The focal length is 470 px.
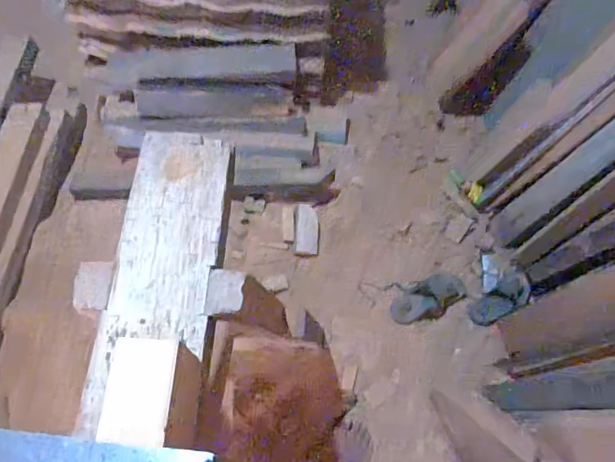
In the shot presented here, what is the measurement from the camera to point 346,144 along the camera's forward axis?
1.768m

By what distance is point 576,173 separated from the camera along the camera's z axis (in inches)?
54.81

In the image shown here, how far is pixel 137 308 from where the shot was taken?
0.669 metres

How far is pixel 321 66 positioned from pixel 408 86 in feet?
1.166

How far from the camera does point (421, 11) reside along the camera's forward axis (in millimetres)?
1802

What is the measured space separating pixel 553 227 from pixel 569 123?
0.318 meters

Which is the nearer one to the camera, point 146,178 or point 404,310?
point 146,178

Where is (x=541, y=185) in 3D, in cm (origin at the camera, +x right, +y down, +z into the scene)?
(75.9, -14.8, 152.3)

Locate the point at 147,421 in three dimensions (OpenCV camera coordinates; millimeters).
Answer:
(-158, 188, 464)

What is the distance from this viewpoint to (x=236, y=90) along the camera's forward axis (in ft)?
5.607

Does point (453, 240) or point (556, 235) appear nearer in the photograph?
point (556, 235)

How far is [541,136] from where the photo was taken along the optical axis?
1469mm

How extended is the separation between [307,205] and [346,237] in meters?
0.183

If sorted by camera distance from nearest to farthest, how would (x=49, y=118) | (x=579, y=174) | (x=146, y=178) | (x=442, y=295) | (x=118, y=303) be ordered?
(x=118, y=303) < (x=146, y=178) < (x=579, y=174) < (x=442, y=295) < (x=49, y=118)

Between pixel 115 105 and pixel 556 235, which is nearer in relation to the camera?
pixel 556 235

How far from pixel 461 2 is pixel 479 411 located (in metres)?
1.438

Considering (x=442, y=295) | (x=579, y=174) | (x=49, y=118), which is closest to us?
(x=579, y=174)

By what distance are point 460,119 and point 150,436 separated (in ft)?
5.375

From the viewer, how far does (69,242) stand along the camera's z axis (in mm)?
1822

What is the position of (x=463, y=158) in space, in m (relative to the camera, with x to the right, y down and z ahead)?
(0.583, -0.270, 1.761)

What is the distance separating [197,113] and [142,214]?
1.068 meters

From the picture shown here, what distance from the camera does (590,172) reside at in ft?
4.366

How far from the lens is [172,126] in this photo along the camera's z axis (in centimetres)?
168.9
